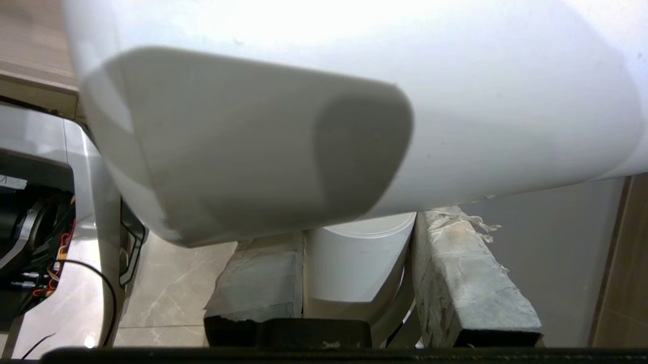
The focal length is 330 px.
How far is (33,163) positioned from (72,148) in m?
0.070

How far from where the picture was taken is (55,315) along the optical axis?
0.694 meters

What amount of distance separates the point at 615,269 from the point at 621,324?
0.501ft

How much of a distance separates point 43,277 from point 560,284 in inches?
52.42

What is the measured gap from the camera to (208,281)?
1059 millimetres

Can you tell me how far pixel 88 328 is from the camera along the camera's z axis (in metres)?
0.720

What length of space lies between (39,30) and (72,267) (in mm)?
478

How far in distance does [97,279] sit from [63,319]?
104mm

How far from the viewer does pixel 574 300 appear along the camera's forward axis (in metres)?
0.960

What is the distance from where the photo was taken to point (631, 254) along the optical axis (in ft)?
3.036

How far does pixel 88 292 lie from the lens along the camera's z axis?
2.348ft

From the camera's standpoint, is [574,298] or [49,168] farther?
[574,298]

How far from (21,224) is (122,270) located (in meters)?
0.217

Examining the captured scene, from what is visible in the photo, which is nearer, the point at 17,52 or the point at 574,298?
the point at 17,52

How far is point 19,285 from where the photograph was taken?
0.752 m

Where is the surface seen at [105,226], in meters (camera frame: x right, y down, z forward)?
(-0.480, 0.094, 0.713)

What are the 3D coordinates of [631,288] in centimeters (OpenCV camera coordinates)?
(86.5, 29.7, 91.5)

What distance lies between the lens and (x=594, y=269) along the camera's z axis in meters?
0.966

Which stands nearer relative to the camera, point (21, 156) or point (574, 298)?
point (21, 156)

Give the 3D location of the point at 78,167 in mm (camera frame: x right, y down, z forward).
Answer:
(-510, -34, 676)

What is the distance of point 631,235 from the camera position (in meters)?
0.929
